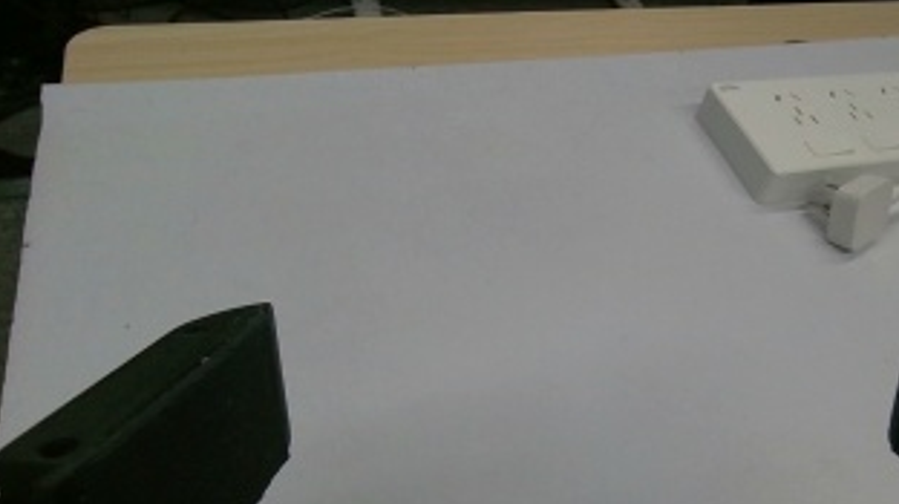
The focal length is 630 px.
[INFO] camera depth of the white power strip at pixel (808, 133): 37.7cm.
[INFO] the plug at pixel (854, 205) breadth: 3.8cm.
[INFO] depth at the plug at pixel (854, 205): 33.7cm.
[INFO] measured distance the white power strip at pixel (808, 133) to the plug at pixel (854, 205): 6.6cm.
